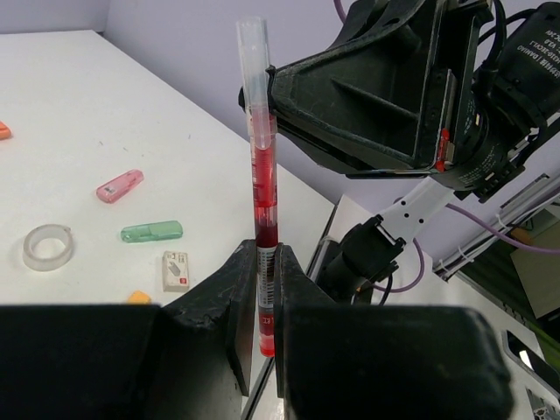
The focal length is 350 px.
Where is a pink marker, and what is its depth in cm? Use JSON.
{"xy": [117, 187], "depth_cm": 49.4}
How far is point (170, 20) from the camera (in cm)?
76.0
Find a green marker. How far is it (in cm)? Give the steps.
Position in the image: (162, 231)
Edge pixels: (120, 235), (182, 228)
Size in pixels = √((182 - 120)² + (235 - 228)²) = 62 px
Physical size ≈ 8.4 cm
Depth = focal length · physical size / size in pixels = 350 · 8.4 / 62 = 47.4 cm
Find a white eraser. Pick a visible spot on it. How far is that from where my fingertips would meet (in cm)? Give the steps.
Where the fingertips would meet: pixel (265, 251), depth ≈ 14.9 cm
White eraser: pixel (176, 262), depth ≈ 45.6 cm
Forward = object depth - fingertip depth = 45.6 - 14.9 = 30.7 cm
Right of the fingertips ≈ -13.2 cm
Down from the fingertips ≈ 4.9 cm
Straight-line distance = √(forward² + right² + down²) = √(30.7² + (-13.2)² + 4.9²) = 33.8 cm
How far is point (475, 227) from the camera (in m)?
0.76
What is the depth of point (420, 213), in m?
0.49
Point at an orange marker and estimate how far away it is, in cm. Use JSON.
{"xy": [4, 131], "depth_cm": 46.4}
